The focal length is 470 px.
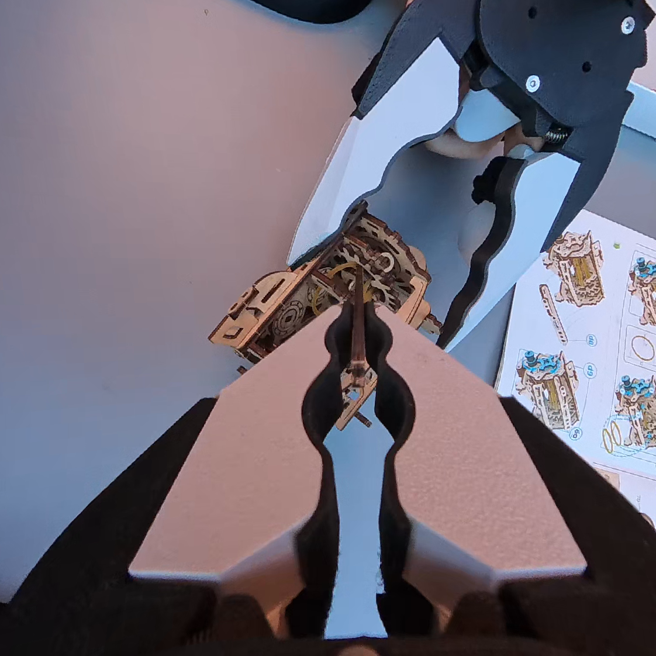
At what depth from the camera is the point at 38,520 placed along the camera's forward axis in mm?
232

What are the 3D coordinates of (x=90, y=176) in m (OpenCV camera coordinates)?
(-0.119, -0.076, 0.253)

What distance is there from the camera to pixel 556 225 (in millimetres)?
206

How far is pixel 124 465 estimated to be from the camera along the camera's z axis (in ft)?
0.79

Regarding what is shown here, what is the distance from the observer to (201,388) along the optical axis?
25.0 cm

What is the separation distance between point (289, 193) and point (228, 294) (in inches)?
2.62

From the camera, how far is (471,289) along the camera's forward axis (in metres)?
0.22

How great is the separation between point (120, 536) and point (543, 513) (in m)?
0.06

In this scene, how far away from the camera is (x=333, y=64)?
28.1cm

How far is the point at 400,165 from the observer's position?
0.924 ft

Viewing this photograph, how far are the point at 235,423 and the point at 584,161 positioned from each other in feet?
0.62

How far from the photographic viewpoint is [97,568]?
0.217 feet

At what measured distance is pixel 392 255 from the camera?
211mm

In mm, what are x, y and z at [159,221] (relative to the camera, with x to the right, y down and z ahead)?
(-86, -55, 256)

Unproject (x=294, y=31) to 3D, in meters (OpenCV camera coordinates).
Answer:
(-0.017, -0.169, 0.279)
